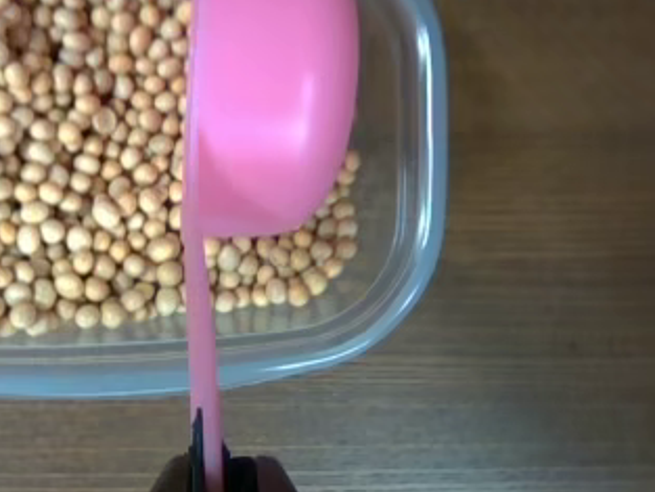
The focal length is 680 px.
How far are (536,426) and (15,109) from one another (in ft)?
0.743

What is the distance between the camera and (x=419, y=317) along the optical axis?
263mm

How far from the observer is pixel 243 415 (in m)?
0.244

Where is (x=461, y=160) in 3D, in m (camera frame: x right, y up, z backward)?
(0.048, 0.032, -0.262)

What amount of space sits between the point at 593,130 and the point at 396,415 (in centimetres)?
13.3

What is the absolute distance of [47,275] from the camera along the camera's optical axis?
0.175 meters

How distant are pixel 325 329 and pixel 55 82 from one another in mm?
100

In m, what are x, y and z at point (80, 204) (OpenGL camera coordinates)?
(-0.069, 0.012, -0.183)

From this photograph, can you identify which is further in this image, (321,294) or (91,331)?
(321,294)

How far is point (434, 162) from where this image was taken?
17.9 centimetres

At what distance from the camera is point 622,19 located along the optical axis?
278 millimetres

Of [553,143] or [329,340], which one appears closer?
[329,340]

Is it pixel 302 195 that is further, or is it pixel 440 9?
pixel 440 9

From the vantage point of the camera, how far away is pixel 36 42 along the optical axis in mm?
175

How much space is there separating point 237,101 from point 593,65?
0.687 ft

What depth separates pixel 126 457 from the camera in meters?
0.232

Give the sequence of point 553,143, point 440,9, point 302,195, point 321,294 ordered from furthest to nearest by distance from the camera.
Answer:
point 553,143, point 440,9, point 321,294, point 302,195

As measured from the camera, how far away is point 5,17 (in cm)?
16.6

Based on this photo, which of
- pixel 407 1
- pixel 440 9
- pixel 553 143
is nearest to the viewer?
pixel 407 1

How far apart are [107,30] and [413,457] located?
189mm

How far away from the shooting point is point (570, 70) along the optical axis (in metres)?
0.273

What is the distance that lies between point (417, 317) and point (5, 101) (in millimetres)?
164

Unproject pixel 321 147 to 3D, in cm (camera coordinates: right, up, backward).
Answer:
(-0.1, 1.6, -11.4)
